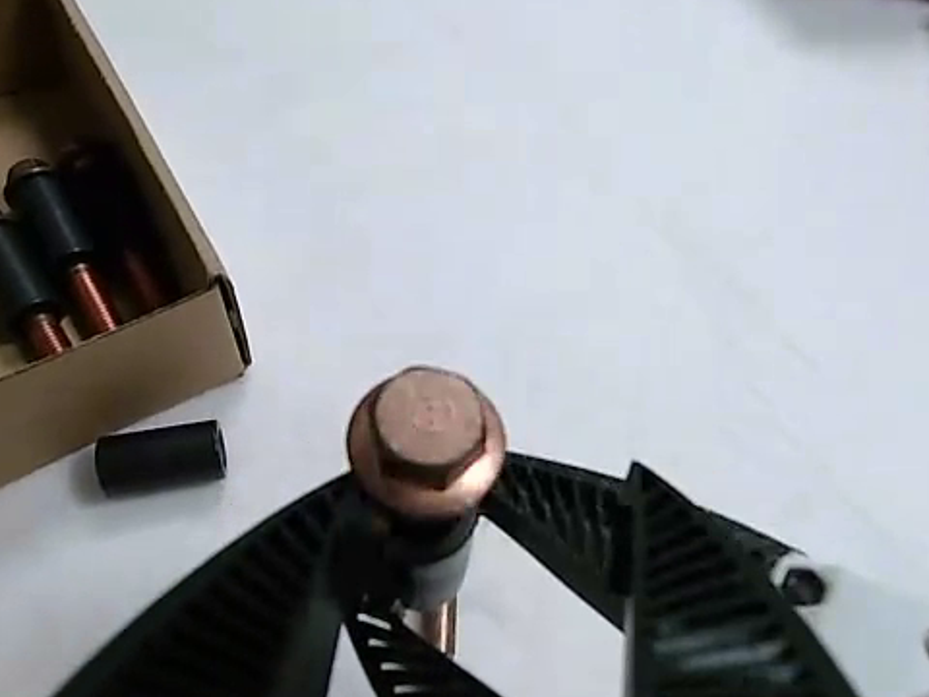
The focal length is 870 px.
the loose sleeve near (159, 459) end-to-end length ... 38 mm
the loose sleeve near (159, 459) z-depth ... 261 mm
required jaw opening for the loose sleeve near (159, 459) ... 19 mm
viewer distance to the copper bolt near (428, 430) ... 113 mm
